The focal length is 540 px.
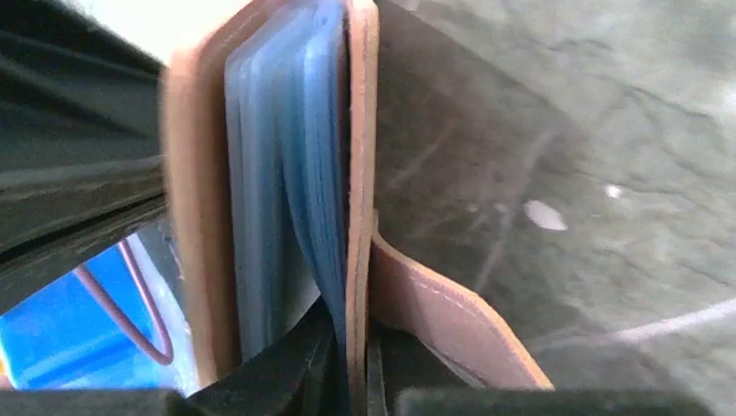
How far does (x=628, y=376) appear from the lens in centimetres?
9.7

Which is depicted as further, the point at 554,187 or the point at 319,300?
the point at 319,300

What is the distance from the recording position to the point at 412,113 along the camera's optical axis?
0.408 feet

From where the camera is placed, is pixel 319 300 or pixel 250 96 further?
pixel 319 300

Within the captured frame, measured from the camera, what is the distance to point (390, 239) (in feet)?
0.480

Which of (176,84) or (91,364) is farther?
(91,364)

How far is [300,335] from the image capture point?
0.104 meters

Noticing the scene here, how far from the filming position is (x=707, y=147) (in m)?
0.075

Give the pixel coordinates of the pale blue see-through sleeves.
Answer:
[270,143]

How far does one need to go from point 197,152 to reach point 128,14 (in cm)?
22.4

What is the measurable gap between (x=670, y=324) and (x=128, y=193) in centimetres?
10.4

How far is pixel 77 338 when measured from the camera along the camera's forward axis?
0.462m

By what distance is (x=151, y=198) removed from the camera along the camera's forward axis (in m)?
0.118

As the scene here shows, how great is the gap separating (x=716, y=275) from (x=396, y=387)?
51mm

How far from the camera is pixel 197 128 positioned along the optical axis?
96 millimetres

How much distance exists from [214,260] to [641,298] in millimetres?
77

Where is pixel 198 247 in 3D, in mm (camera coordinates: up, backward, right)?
(-7, -100, -31)

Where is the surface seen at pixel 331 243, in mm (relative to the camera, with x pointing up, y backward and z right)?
(-7, -100, -7)
